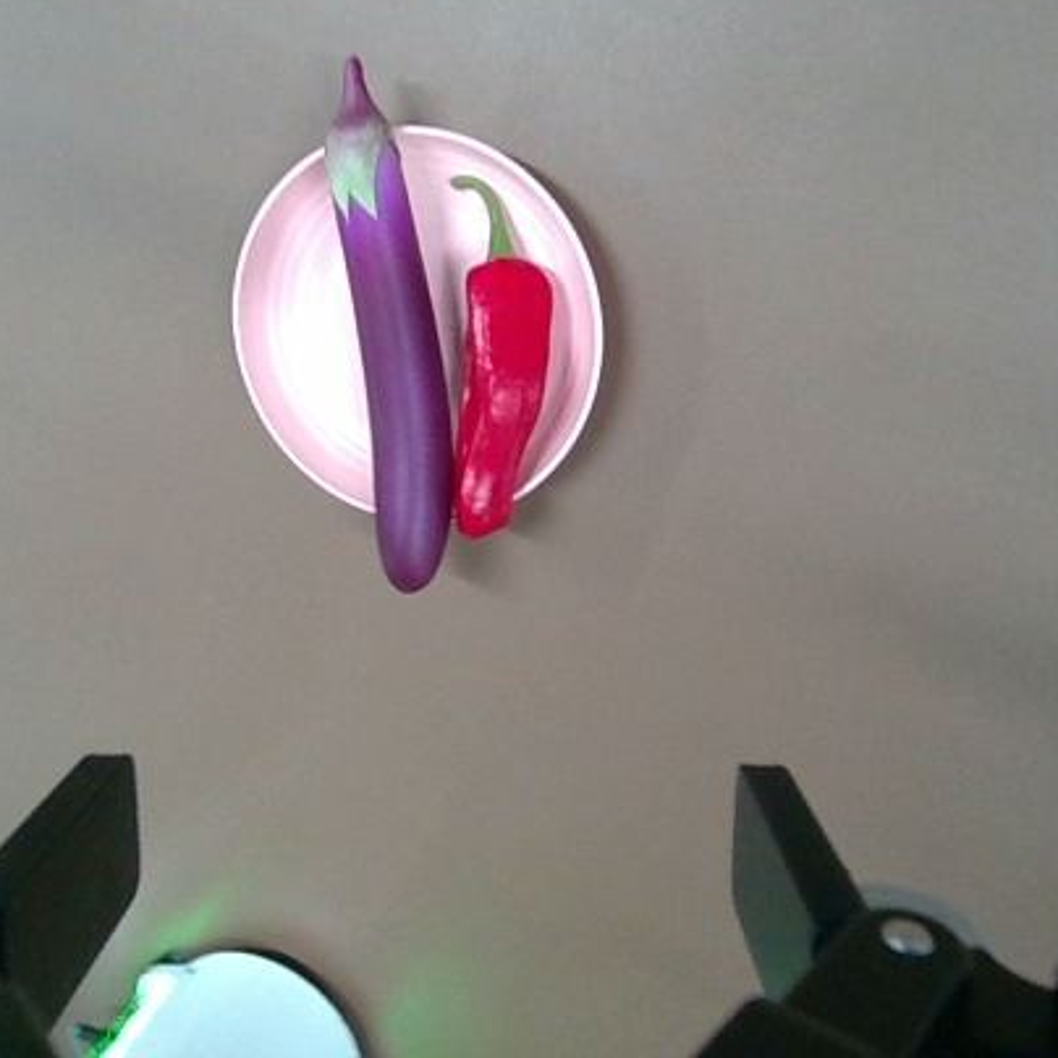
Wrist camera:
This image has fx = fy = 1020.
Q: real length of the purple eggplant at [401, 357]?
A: about 9.8 inches
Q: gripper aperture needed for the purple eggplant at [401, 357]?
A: about 1.4 inches
